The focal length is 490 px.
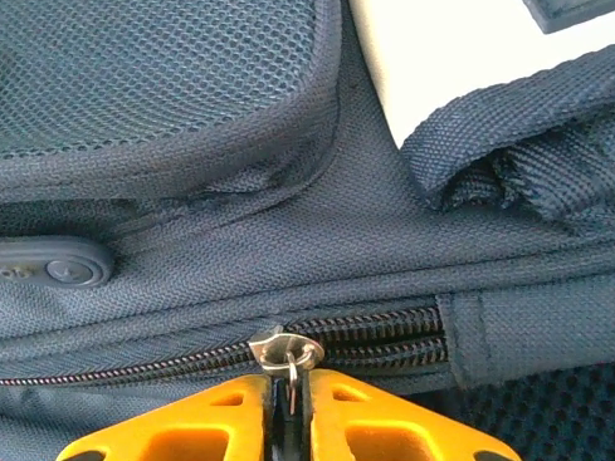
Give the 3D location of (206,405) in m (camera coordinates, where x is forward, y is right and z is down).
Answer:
(0.076, -0.016, 0.027)

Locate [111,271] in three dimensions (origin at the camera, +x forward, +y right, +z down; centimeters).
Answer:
(9.5, -3.8, 0.8)

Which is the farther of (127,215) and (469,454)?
(127,215)

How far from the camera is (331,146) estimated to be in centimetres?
9.5

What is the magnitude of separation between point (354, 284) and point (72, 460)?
0.172 ft

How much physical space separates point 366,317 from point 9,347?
7.5 centimetres

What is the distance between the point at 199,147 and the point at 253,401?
4.3 cm

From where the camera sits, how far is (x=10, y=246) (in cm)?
9.0

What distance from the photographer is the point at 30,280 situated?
9.4 cm

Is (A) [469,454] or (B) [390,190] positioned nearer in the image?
(A) [469,454]

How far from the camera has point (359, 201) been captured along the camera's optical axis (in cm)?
9.2

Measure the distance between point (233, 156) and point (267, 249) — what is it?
1.8 centimetres

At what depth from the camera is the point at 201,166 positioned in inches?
3.36

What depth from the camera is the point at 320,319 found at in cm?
9.4

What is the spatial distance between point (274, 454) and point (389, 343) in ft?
0.096

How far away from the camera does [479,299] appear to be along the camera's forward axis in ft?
0.297

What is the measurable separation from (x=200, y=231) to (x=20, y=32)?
0.065m

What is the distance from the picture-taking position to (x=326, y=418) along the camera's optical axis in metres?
0.073

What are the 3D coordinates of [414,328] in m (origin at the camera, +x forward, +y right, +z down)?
(0.093, 0.020, 0.018)

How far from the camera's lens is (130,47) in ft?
0.328
